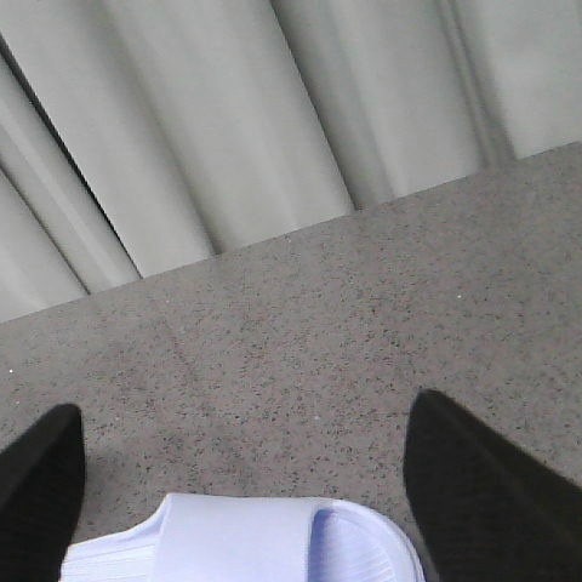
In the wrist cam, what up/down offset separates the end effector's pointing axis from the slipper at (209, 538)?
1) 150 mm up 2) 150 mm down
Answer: 2) 150 mm down
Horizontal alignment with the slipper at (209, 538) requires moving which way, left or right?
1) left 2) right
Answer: 1) left
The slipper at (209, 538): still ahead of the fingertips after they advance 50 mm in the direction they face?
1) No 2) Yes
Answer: 2) Yes
